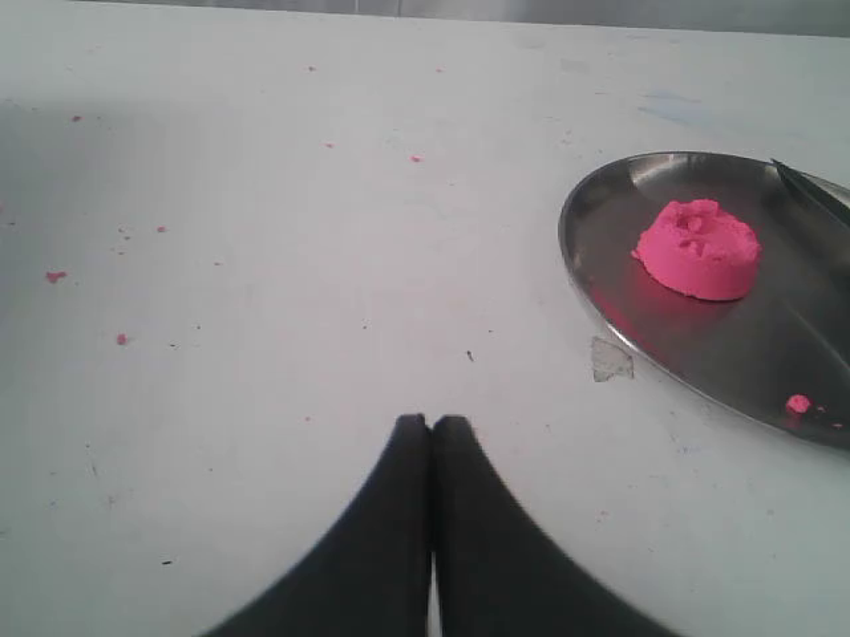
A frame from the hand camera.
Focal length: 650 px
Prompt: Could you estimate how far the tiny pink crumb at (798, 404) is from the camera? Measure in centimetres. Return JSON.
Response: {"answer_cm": 31.7}

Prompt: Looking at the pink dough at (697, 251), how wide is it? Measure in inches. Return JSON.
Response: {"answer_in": 2.5}

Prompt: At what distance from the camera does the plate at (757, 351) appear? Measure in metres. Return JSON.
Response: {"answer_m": 0.341}

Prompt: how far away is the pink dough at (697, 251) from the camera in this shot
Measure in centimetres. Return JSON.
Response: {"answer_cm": 36.2}

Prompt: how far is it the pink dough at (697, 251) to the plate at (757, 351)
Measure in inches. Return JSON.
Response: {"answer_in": 2.4}

